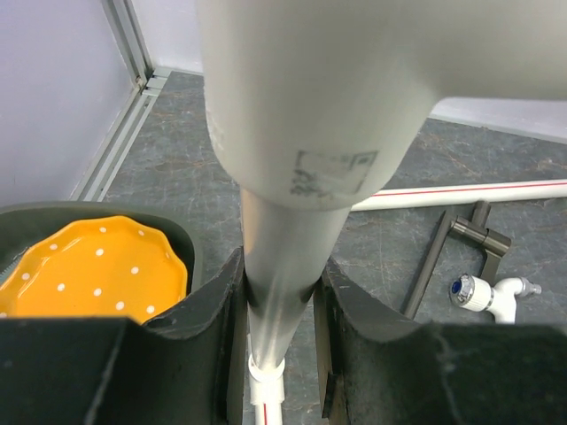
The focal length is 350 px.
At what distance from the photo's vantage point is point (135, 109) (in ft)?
1.794

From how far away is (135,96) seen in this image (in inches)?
22.43

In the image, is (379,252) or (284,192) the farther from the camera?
(379,252)

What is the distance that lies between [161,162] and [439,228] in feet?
1.243

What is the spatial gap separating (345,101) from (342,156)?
0.010 meters

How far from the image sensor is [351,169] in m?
0.060

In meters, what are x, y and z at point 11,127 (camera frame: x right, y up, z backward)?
(-0.309, 0.096, -0.383)

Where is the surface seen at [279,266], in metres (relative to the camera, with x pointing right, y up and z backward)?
(-0.003, -0.015, -0.100)

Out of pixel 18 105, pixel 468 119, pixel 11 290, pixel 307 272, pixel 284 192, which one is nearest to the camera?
pixel 284 192

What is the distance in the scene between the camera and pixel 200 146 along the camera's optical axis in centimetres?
49.7

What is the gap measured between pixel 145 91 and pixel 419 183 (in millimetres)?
454

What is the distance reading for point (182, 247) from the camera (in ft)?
1.219

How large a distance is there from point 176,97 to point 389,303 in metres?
0.431

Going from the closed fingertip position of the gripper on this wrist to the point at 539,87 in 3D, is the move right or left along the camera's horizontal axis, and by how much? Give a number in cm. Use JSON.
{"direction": "right", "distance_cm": 3.6}

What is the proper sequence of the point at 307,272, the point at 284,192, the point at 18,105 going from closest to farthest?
the point at 284,192
the point at 307,272
the point at 18,105

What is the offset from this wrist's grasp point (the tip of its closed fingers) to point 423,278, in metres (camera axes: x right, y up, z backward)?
(0.159, -0.056, -0.253)

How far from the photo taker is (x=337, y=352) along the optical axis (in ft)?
0.235

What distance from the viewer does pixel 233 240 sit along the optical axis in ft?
1.410

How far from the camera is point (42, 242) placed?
368 mm

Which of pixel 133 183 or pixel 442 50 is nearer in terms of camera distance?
pixel 442 50

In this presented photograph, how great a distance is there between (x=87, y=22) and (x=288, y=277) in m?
0.527

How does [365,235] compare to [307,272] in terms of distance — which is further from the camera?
[365,235]

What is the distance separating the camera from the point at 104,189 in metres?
0.459

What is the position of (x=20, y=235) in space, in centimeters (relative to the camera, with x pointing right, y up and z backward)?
(-29.7, -2.3, -38.1)

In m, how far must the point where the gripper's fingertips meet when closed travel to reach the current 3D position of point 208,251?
0.287

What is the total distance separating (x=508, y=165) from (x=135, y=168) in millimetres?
541

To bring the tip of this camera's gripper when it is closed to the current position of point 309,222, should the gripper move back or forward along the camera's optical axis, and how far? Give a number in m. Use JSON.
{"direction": "back", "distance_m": 0.071}
